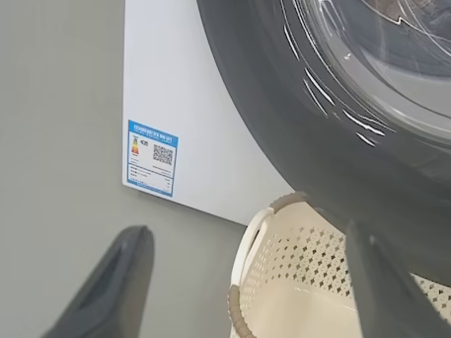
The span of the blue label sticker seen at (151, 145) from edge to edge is 6.7 cm.
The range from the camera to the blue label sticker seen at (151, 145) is 59.7 cm.
